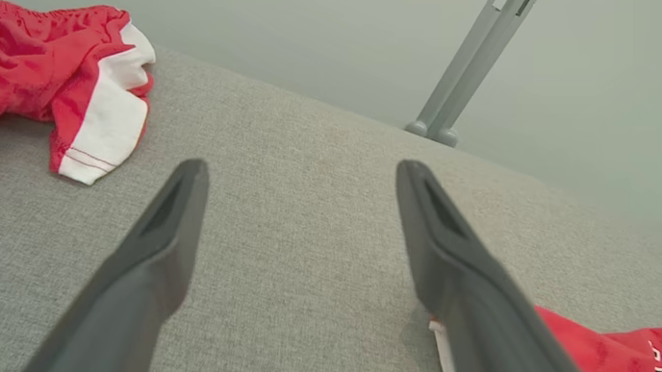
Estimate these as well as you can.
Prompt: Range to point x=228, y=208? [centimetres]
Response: 30.3 centimetres

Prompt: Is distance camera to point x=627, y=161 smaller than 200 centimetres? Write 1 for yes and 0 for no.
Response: 1

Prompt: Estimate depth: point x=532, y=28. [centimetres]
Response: 76.4 centimetres

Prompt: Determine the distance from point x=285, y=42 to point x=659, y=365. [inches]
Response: 24.5 inches

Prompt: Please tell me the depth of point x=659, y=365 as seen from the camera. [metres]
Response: 0.317 metres

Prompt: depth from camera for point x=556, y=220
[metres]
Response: 0.478 metres

